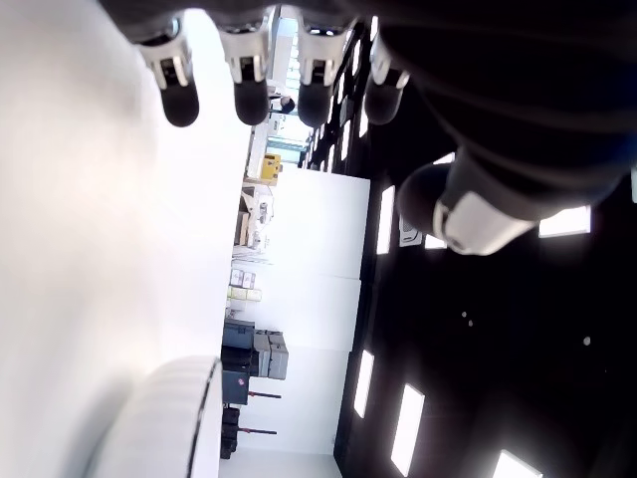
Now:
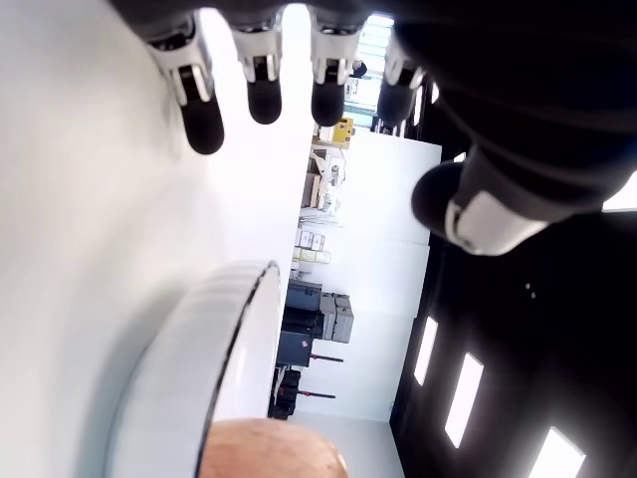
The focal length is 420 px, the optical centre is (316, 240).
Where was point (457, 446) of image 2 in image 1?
[405, 475]
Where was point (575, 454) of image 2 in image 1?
[532, 474]
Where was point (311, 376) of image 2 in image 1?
[250, 413]
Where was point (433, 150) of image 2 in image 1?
[362, 185]
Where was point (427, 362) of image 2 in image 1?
[366, 395]
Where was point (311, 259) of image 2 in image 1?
[242, 297]
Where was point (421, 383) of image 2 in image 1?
[362, 416]
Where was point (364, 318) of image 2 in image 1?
[300, 354]
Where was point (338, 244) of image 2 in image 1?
[269, 281]
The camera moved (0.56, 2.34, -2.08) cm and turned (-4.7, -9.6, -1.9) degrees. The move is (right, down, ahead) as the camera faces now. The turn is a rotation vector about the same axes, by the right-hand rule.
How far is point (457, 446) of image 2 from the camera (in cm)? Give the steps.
Match in image 1: (405, 475)
Lens distortion: too large to triangulate
Depth by eye: about 279.4 cm
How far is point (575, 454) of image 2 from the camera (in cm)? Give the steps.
Match in image 1: (532, 474)
Lens distortion: too large to triangulate
Depth by eye: about 150.4 cm
